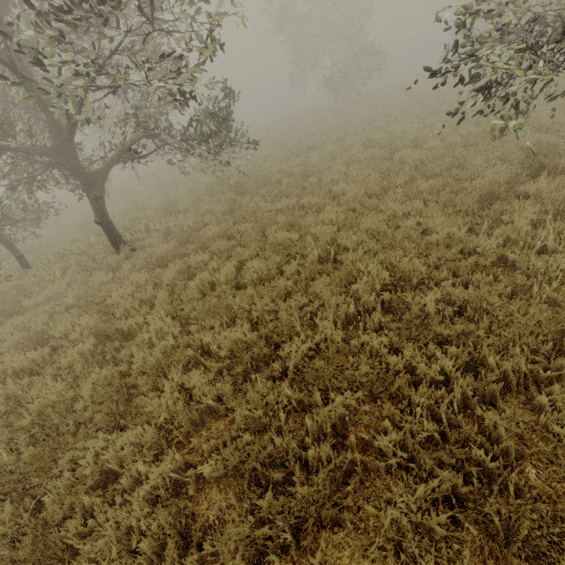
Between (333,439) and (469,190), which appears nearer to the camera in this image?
(333,439)

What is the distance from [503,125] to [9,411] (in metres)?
9.53

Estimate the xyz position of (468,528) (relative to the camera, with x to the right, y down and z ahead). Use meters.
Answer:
(1.47, 1.95, 2.24)

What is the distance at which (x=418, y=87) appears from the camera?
2594cm

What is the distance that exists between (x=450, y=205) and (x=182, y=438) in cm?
674

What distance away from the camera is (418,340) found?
3680 mm

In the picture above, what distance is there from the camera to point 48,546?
2.79 meters

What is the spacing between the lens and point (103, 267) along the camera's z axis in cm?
838

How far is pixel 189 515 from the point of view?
284 centimetres

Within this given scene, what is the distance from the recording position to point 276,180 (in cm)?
1148

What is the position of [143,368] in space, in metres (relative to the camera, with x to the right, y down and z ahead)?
(-2.20, 1.36, 4.47)

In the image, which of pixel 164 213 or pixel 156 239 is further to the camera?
pixel 164 213

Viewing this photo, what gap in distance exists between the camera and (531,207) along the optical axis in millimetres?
4742

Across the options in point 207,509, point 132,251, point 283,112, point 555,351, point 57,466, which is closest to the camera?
point 207,509

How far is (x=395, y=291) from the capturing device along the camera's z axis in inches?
182

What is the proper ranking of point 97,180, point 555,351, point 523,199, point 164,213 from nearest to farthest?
point 555,351 < point 523,199 < point 97,180 < point 164,213

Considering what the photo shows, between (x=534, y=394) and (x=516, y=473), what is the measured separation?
2.96ft

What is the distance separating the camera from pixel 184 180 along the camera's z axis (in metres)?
18.0

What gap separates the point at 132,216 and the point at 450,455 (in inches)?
521

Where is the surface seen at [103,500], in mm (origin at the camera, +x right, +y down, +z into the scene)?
(-1885, 2304, 2979)

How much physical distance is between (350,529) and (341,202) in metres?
6.80

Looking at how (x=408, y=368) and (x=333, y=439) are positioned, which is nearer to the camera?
(x=333, y=439)

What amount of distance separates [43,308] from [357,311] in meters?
7.97
